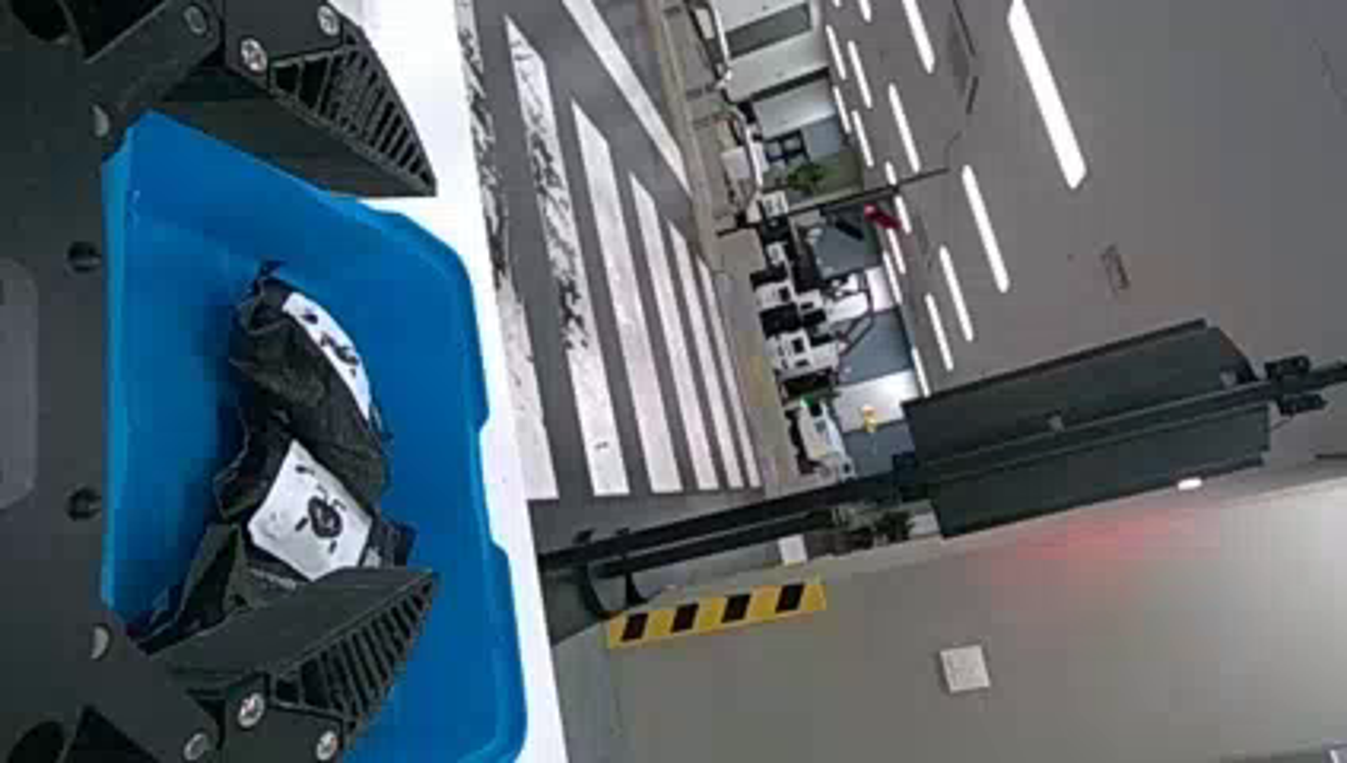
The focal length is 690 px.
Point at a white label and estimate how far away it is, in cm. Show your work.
Location: (309, 522)
Edge pixels: (288, 561), (338, 484)
Size in the image = √((338 - 288)² + (561 - 484)²) = 92 px
True size ≈ 4.4 cm
Distance = focal length · true size / size in the image = 690 · 4.4 / 92 = 33.0 cm
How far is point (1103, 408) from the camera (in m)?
1.53
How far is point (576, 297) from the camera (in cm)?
314.7
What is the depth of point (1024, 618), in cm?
212.3
